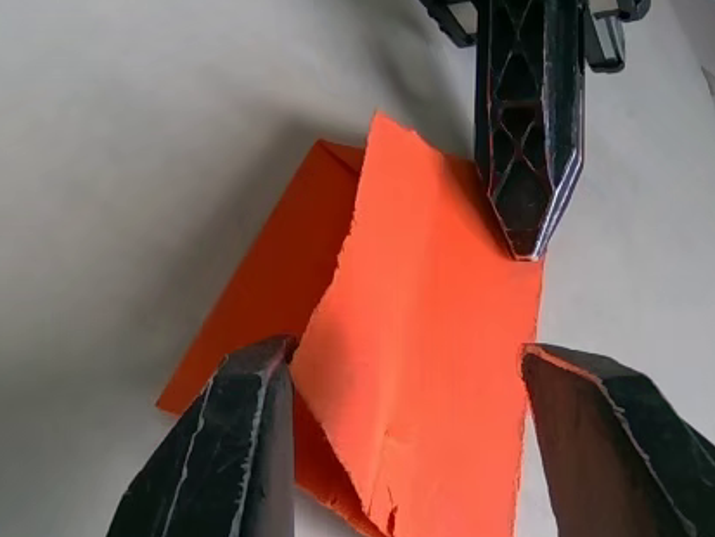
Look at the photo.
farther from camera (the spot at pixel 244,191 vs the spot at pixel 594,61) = spot at pixel 594,61
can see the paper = yes
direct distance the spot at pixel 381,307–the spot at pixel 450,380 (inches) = 1.0
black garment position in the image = not in view
